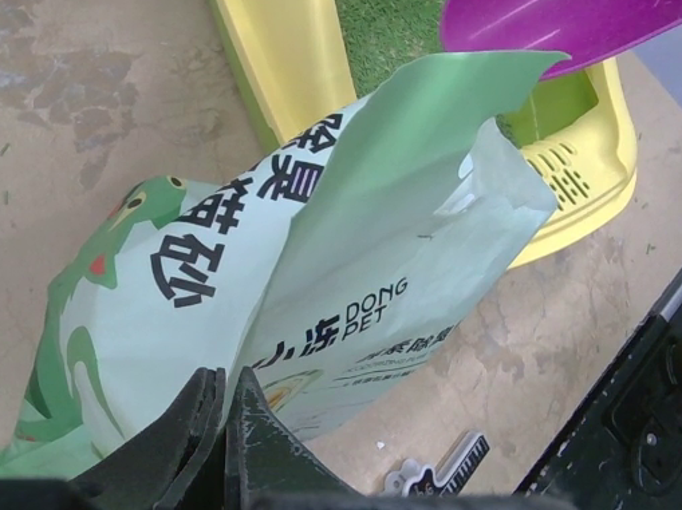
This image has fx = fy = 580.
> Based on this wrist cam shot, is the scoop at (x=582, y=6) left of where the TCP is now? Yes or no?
no
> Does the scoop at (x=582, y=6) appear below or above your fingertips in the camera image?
above
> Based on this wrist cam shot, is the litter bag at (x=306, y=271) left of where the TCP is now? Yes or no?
no
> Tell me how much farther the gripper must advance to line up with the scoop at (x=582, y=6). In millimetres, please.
134 mm
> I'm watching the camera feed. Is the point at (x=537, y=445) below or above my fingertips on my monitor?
below
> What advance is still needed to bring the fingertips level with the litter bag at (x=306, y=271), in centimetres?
2.6 cm
